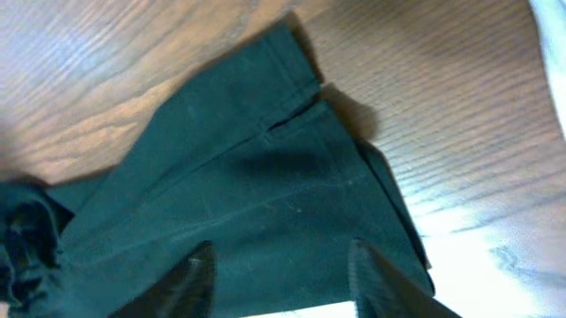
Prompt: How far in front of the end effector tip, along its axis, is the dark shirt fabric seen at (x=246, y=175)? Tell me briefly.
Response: 12.1 centimetres from the fingertips.

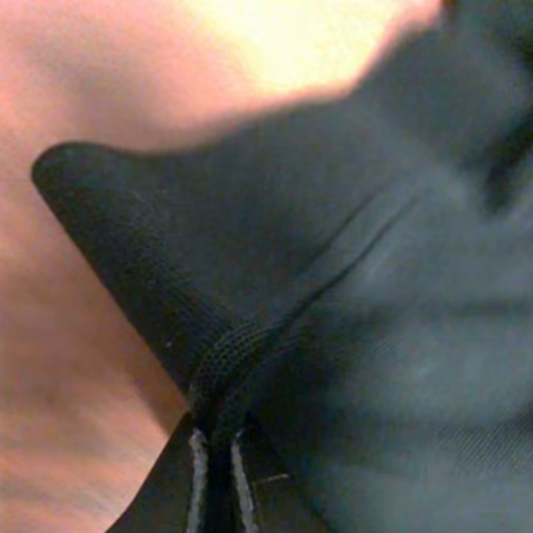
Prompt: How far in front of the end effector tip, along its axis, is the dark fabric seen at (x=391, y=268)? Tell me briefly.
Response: 8.9 centimetres from the fingertips.

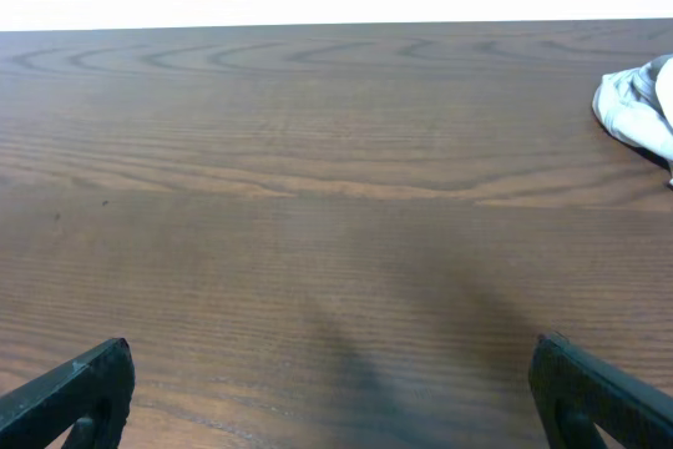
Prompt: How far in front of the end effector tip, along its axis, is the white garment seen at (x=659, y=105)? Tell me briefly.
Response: 26.3 centimetres from the fingertips.

